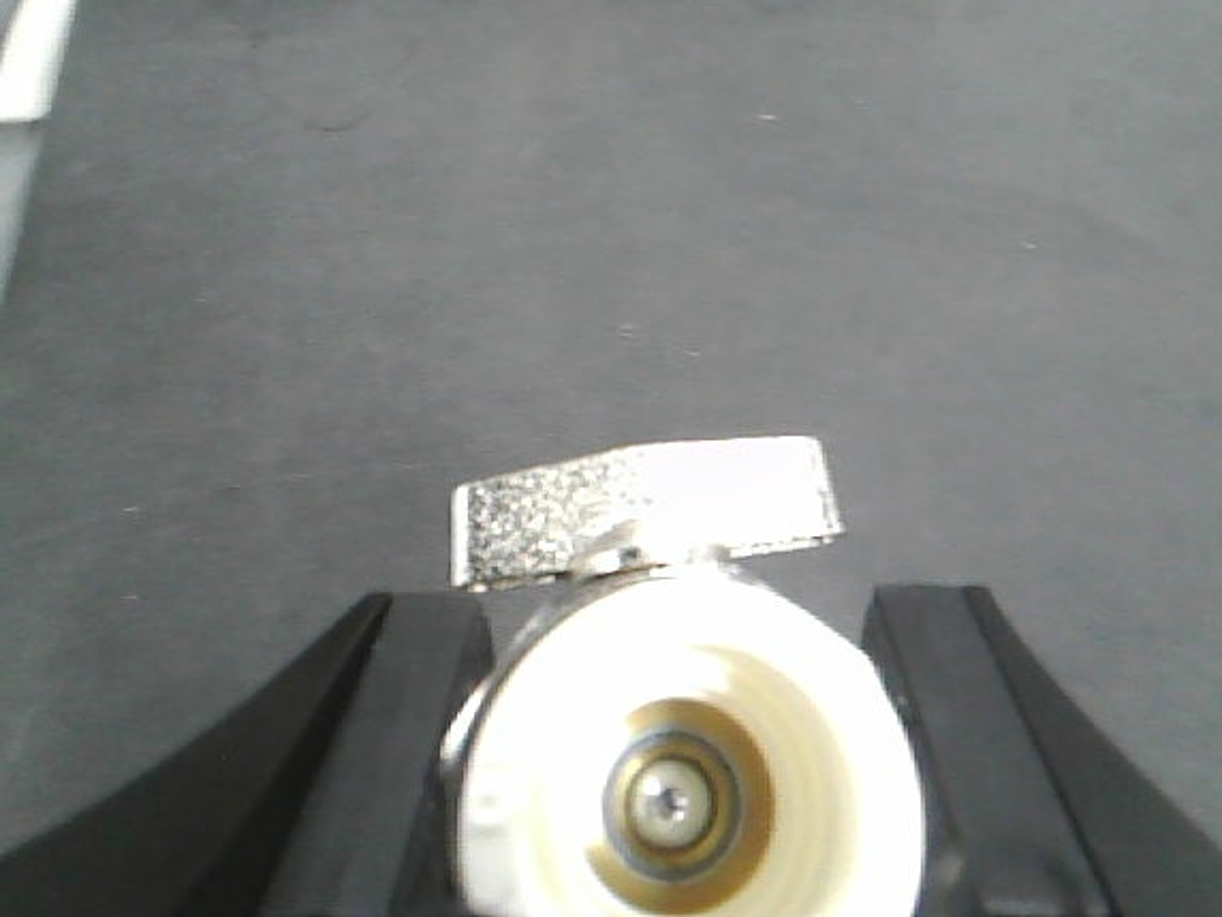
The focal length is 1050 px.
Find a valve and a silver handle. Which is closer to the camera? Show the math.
Valve: pixel (684, 749), depth ≈ 10.7 cm
Silver handle: pixel (644, 507), depth ≈ 12.9 cm
Comparison: 10.7 < 12.9
Closer to the camera: valve
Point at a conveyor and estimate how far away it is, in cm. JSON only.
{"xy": [684, 212], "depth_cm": 61.0}
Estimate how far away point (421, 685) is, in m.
0.10
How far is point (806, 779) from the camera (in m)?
0.10
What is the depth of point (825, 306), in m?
0.57
